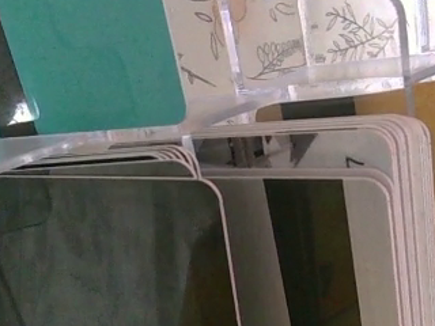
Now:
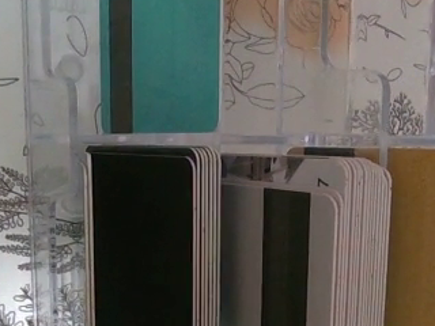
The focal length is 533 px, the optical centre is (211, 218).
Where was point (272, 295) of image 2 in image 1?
moved
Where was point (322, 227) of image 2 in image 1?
moved
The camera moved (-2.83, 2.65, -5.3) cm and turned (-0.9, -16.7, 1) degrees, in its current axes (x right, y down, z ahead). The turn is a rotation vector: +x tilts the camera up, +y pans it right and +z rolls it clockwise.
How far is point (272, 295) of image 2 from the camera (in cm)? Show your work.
In image 1: it moved, so can't triangulate
Depth ≈ 9.7 cm
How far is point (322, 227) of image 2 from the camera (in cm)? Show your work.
In image 1: it moved, so can't triangulate
Depth ≈ 8.9 cm
